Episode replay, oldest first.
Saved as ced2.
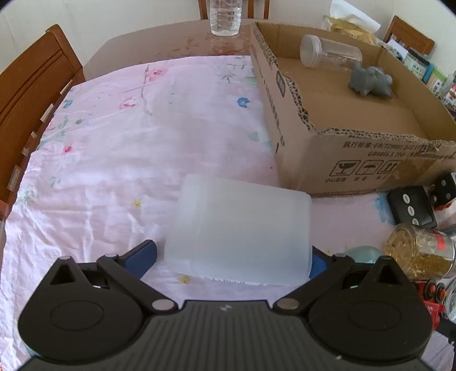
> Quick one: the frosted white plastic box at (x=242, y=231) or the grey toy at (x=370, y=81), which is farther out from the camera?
The grey toy.
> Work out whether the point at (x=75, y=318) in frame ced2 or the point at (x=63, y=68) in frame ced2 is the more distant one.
The point at (x=63, y=68) in frame ced2.
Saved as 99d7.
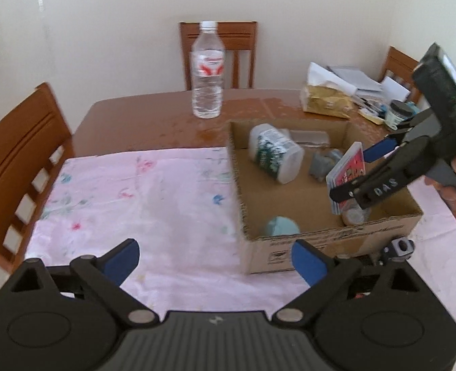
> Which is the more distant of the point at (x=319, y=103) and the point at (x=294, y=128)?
The point at (x=319, y=103).
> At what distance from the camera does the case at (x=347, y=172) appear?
0.276 m.
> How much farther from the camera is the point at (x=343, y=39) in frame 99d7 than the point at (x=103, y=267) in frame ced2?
1.122 m.
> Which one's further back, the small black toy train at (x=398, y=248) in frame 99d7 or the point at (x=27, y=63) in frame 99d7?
The point at (x=27, y=63) in frame 99d7.
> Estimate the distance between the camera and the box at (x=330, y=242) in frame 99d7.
0.259 m.
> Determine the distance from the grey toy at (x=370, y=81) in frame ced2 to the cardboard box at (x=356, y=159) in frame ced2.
0.182 m.
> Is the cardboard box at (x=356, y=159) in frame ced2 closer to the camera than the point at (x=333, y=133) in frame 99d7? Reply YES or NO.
YES.
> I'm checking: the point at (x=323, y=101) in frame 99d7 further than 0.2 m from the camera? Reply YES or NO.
YES.
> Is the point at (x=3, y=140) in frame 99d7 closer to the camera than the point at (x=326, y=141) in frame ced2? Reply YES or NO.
NO.
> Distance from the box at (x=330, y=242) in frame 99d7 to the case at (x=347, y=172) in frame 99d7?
0.086 m.
